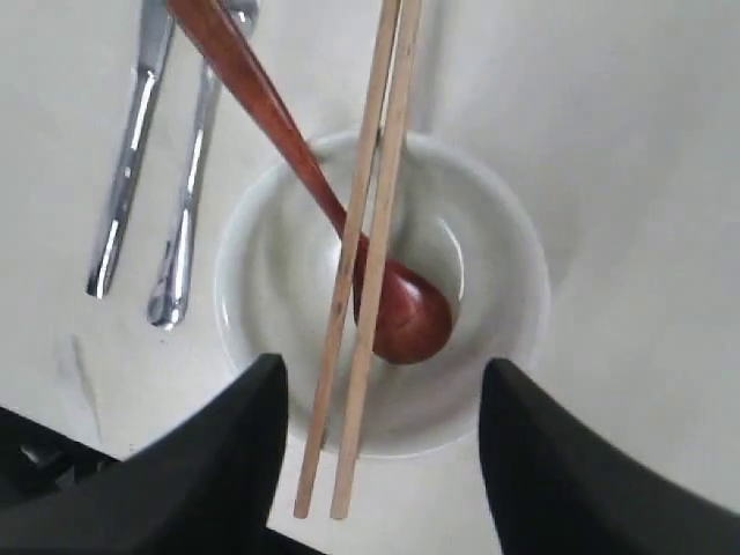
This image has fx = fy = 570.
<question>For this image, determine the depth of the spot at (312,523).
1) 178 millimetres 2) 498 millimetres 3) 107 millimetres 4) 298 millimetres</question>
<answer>4)</answer>
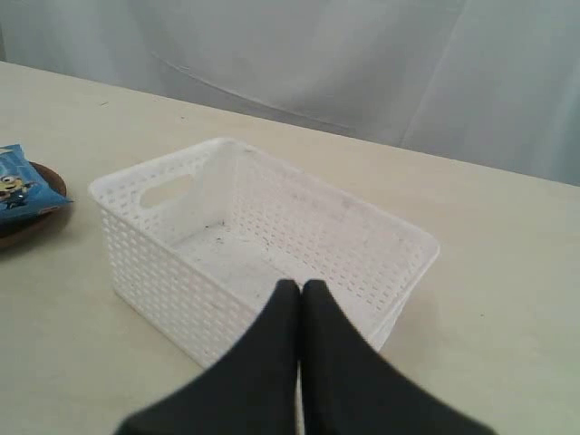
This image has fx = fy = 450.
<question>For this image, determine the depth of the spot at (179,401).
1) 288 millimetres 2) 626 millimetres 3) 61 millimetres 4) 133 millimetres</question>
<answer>3)</answer>
